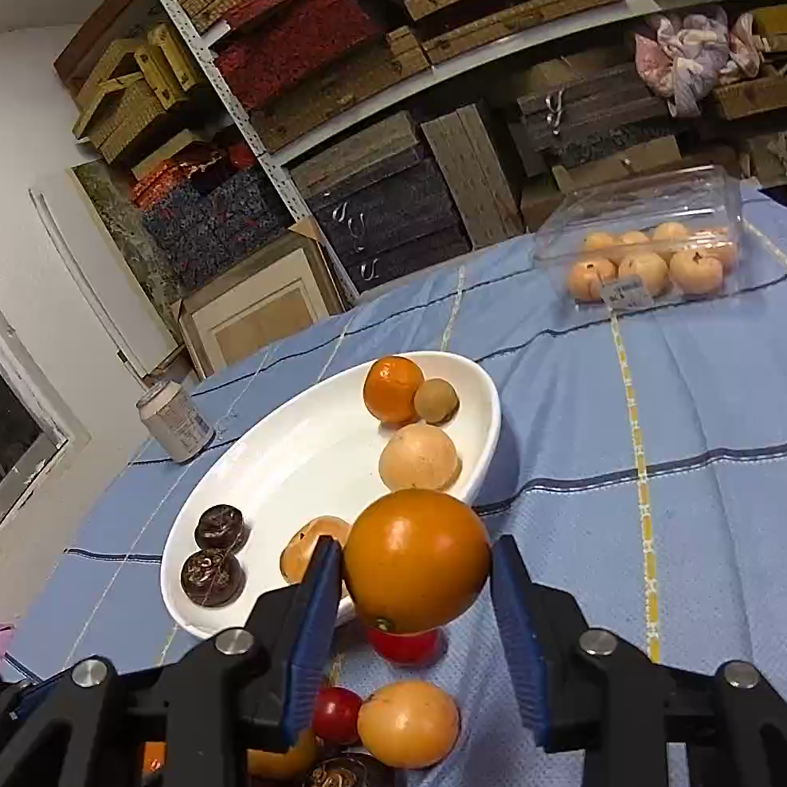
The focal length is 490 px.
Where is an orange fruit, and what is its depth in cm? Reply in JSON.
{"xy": [416, 560], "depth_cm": 11.3}
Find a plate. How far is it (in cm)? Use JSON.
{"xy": [279, 463], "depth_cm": 39.7}
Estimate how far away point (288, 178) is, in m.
1.292
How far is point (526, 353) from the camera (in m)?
0.368
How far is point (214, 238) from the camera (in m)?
1.511
